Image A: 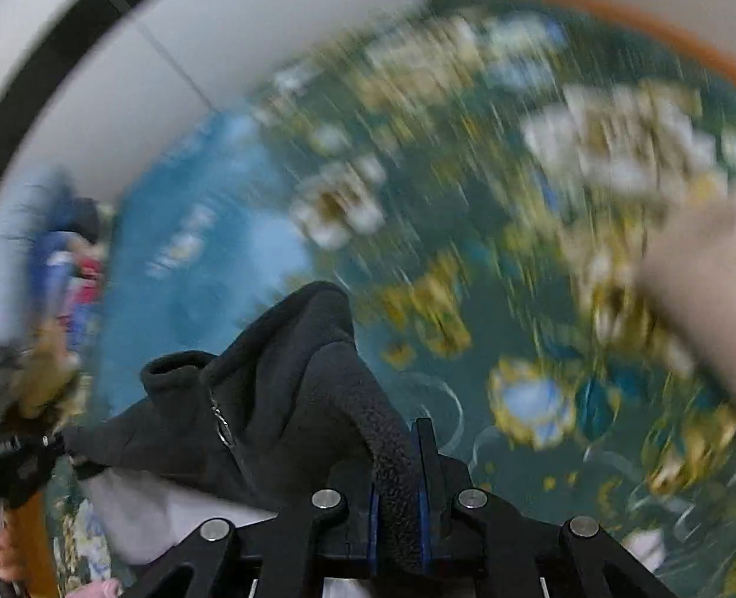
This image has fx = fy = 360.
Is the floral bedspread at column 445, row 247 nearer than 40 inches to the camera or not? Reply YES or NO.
YES
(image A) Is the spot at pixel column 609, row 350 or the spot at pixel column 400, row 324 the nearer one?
The spot at pixel column 609, row 350
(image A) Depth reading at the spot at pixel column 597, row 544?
1.9 inches
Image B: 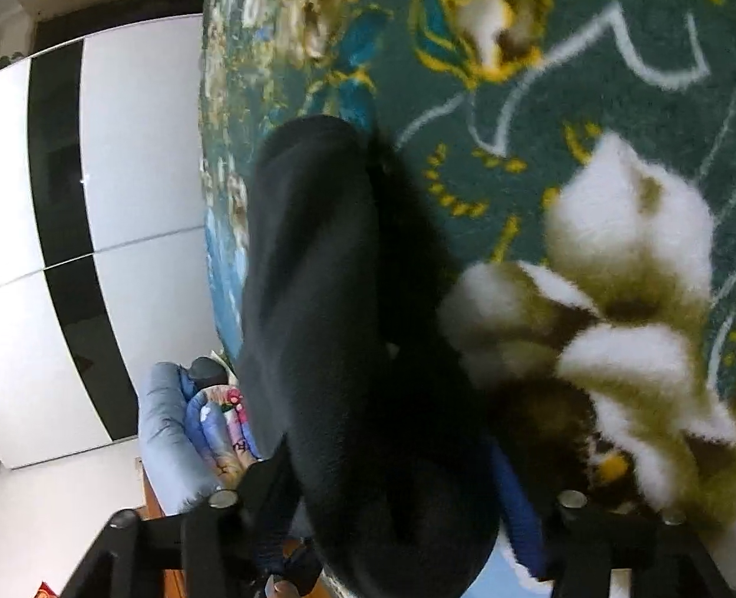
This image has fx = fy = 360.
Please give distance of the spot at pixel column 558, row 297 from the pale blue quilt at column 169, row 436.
46.5 inches
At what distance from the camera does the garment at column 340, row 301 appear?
4.5 inches
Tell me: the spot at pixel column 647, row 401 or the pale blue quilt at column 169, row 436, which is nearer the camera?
The spot at pixel column 647, row 401
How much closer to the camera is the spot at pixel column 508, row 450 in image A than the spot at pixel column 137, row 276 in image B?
45.8 inches
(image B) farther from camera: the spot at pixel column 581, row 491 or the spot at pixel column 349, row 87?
The spot at pixel column 349, row 87
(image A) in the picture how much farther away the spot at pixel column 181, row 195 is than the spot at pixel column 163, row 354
11.5 inches
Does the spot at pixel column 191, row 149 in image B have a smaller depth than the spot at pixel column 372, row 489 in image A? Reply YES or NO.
NO
